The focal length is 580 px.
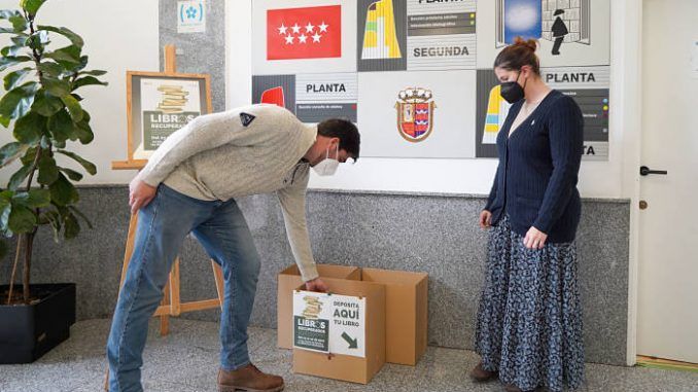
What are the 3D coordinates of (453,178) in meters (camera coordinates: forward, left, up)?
(2.60, -0.46, 0.08)

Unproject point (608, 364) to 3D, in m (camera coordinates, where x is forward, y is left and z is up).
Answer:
(2.48, -1.10, -0.72)

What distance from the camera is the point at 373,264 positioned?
108 inches

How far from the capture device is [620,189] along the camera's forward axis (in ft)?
7.88

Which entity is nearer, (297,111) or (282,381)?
(282,381)

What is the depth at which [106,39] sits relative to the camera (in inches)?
117

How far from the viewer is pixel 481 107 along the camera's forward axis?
8.34ft

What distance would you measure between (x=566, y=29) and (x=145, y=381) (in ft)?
7.25

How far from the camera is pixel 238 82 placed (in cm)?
289

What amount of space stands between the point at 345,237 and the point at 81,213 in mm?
1298

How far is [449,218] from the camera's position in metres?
2.62

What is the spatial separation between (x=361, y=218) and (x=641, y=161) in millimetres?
1260

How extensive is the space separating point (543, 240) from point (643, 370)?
952 millimetres

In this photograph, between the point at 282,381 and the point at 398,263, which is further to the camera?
the point at 398,263

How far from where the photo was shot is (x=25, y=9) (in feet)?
7.79

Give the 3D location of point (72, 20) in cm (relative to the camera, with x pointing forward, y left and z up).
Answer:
(295, 140, 89)

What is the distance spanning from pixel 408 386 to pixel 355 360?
22 cm

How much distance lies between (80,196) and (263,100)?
1.07 m

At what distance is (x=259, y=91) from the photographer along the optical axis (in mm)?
2846

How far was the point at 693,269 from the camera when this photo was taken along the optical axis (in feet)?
8.30

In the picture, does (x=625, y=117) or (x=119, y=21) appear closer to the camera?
(x=625, y=117)
